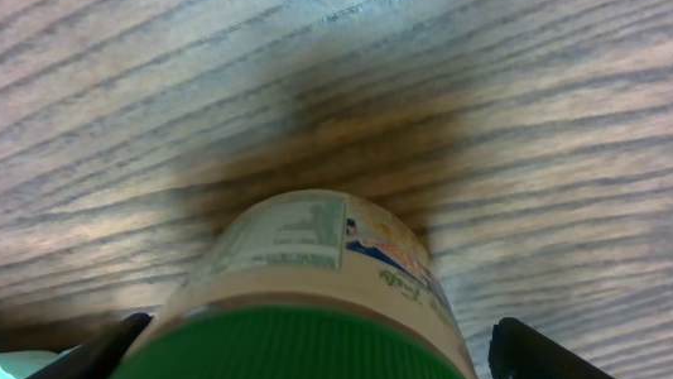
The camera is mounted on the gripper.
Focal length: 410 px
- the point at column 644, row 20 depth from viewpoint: 10.1 centimeters
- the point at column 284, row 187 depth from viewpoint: 11.6 centimeters
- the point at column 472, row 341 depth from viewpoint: 12.8 centimeters
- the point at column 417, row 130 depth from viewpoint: 11.0 centimeters
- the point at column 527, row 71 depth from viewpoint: 10.6 centimeters
